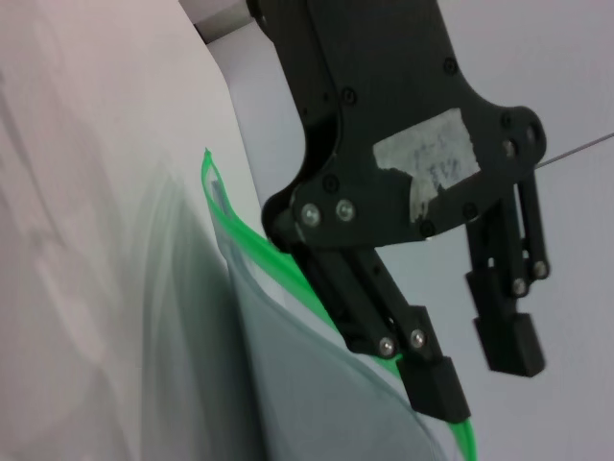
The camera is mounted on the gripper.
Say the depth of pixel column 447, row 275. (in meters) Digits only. 0.54
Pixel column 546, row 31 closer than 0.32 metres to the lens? no
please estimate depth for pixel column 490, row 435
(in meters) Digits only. 0.47
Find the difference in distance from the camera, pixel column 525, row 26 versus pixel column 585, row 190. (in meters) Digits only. 0.09
